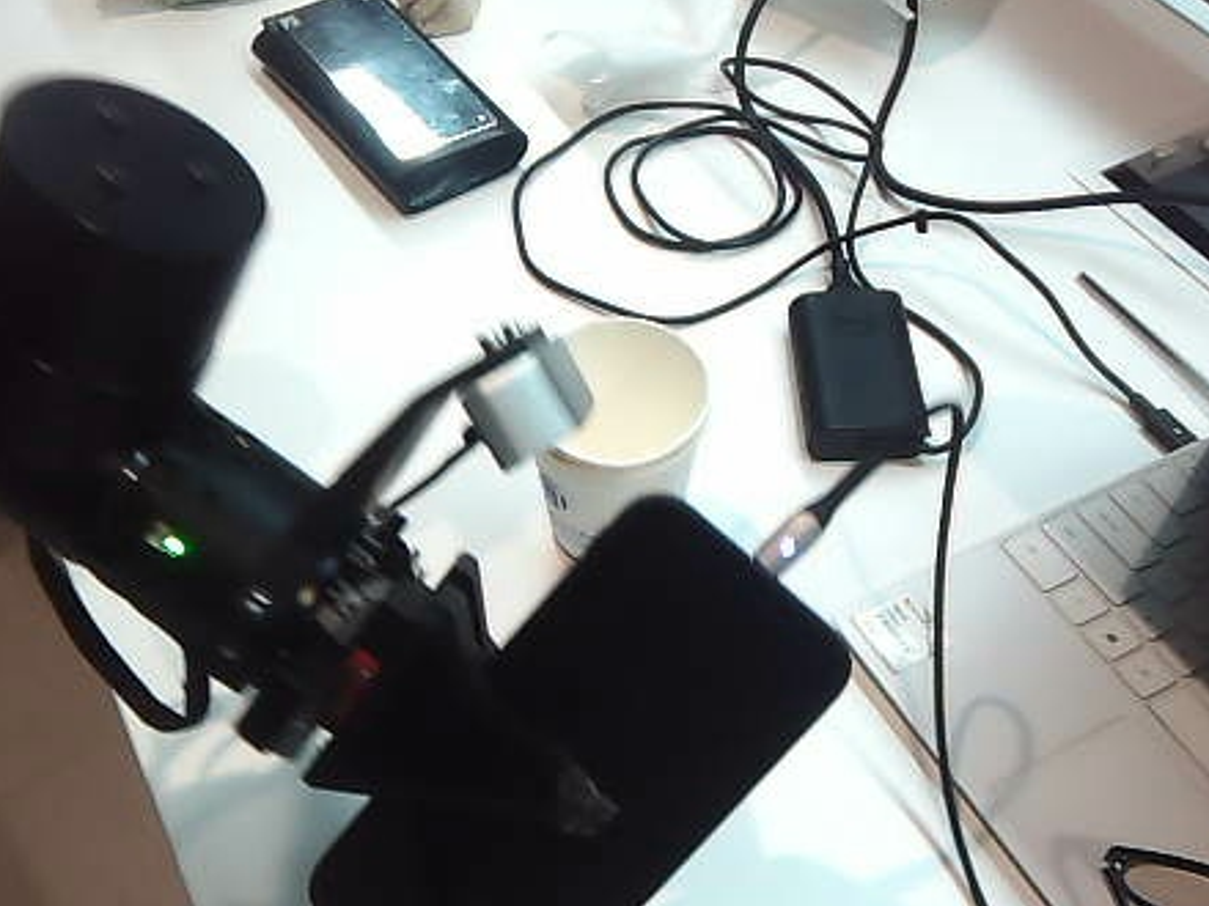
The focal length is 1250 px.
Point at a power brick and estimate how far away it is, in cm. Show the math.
Location: (858, 366)
Endpoints: (794, 378), (913, 360)
Span in pixels = sqrt((913 - 794)^2 + (378 - 360)^2) = 120 px
True span: about 5.4 cm
Depth = focal length * true span / span in pixels = 1250 * 5.4 / 120 = 56.2 cm
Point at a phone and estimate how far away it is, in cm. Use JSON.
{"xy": [600, 750], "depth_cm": 37.1}
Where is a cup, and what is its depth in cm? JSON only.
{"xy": [614, 435], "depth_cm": 47.8}
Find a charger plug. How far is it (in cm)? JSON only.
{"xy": [784, 531], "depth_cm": 51.0}
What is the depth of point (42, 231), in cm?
27.3
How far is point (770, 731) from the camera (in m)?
0.361
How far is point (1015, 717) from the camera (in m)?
0.486
